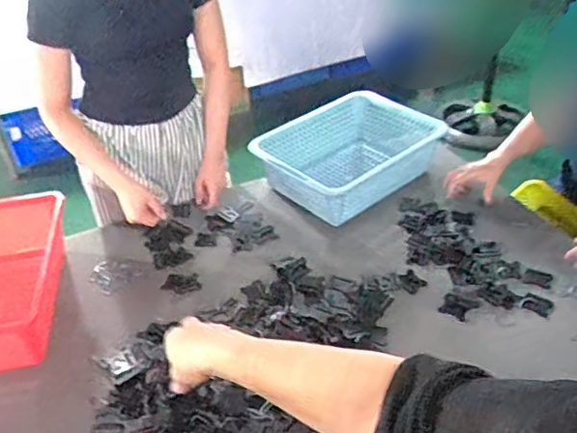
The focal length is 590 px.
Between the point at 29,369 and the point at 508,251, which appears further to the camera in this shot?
the point at 508,251

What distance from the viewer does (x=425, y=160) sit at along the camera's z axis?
55.50 inches

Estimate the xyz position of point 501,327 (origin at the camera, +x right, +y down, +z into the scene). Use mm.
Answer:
(395, 206, 1088)

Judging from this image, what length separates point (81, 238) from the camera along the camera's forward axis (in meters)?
1.297

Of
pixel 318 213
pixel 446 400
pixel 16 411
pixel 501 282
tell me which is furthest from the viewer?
pixel 318 213

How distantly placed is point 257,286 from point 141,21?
1.964 ft

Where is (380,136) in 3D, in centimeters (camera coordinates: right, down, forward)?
(25.3, -22.0, 161.1)

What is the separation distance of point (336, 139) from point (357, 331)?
0.694m

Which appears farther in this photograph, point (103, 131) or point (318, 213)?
point (318, 213)

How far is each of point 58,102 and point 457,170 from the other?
2.978 feet

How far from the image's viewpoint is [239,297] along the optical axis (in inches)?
45.04

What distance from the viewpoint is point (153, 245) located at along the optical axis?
1.270m

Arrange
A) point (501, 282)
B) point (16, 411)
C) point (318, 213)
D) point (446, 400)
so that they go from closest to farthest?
point (446, 400) → point (16, 411) → point (501, 282) → point (318, 213)

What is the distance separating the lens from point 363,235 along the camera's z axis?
1.286 meters

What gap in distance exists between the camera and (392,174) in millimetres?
1376

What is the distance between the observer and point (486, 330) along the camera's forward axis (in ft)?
3.577

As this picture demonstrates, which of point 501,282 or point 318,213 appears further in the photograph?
point 318,213

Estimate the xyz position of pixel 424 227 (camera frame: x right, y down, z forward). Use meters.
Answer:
(0.309, 0.025, 1.328)

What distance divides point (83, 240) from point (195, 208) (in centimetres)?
25.7

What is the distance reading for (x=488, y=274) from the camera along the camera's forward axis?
3.904 feet

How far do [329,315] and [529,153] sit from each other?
722 millimetres

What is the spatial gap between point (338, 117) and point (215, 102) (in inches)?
13.42

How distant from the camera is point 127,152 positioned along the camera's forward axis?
1237mm
